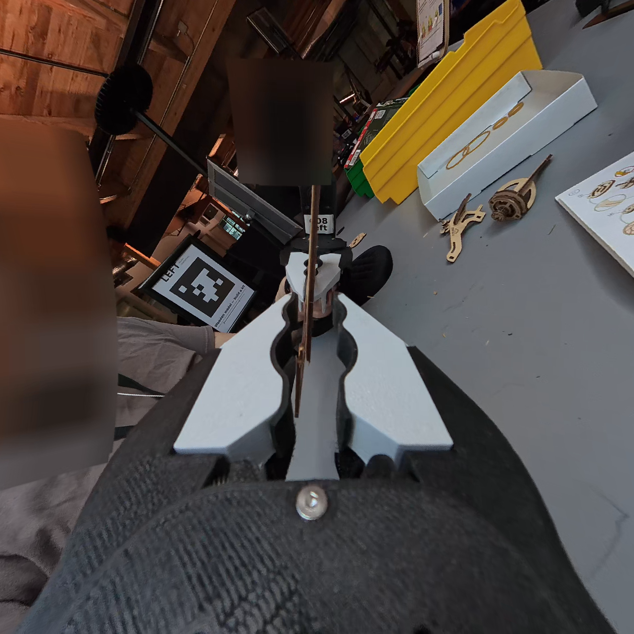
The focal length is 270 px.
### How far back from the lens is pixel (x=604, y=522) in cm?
Somewhere near 10.8 cm.

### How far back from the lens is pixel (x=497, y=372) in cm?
Pixel (x=497, y=372) sits about 17.8 cm away.

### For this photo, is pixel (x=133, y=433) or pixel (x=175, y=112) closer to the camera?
I'd say pixel (x=133, y=433).

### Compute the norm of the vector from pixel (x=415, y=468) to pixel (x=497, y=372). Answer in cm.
My estimate is 15.4 cm.

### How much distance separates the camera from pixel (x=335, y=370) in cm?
Pixel (x=335, y=370) sits about 33.8 cm away.

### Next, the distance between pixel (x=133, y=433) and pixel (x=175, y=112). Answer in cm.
It's about 589.2 cm.

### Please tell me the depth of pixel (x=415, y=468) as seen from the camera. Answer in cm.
Close to 5.9 cm.

